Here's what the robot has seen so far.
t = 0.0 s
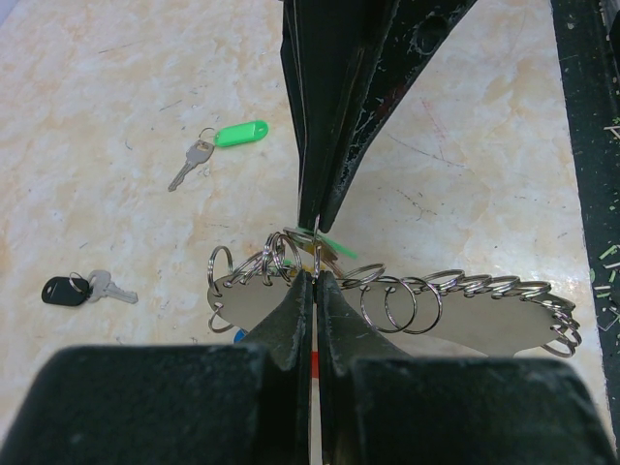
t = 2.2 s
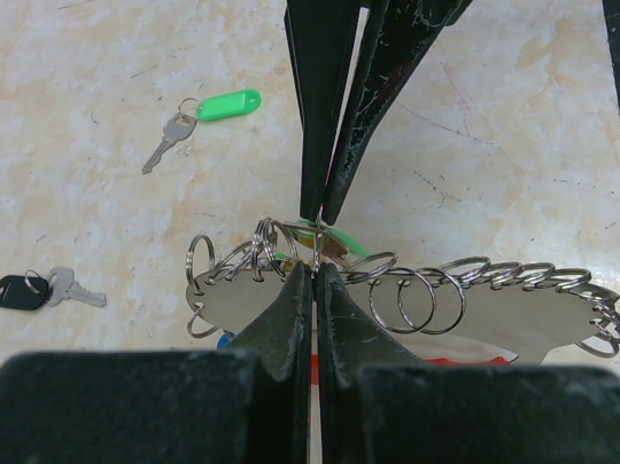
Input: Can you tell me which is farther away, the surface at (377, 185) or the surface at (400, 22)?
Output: The surface at (377, 185).
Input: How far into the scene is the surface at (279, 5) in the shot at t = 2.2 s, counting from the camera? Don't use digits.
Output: Thirty-five centimetres.
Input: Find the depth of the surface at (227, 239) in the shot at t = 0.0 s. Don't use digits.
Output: Twenty-eight centimetres.
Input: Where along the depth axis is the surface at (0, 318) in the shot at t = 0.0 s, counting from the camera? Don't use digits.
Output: Thirty centimetres.
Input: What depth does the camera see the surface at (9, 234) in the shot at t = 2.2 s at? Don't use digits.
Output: Thirty-two centimetres.
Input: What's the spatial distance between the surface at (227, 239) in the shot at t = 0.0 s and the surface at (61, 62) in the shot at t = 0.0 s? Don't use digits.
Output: Thirty-seven centimetres.
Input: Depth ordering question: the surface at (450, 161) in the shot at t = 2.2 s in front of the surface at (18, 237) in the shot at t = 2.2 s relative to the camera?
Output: Yes.
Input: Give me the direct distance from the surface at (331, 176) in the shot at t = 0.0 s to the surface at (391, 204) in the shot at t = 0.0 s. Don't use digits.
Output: Fourteen centimetres.
